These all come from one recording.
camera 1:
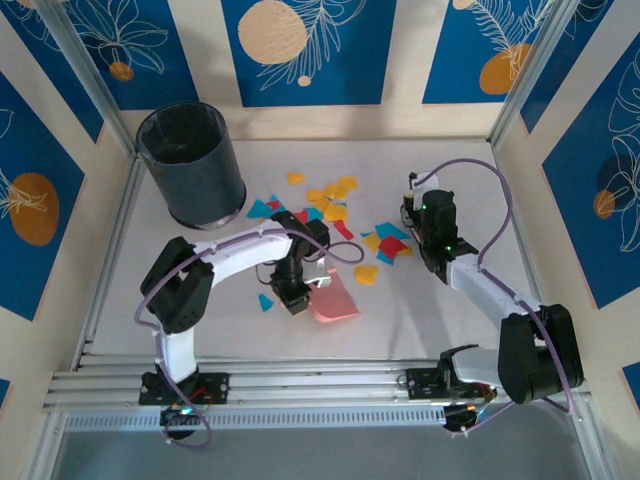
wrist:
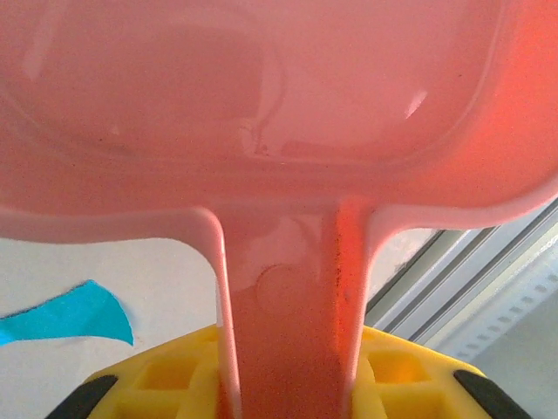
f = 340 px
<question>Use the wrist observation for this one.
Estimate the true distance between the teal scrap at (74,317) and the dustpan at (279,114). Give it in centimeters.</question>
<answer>12.3</answer>
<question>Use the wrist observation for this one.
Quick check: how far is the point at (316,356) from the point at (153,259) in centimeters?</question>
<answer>9.1</answer>
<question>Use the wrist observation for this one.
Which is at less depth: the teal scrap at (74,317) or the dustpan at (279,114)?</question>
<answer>dustpan</answer>
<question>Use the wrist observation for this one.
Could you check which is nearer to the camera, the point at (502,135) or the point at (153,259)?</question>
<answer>point at (502,135)</answer>
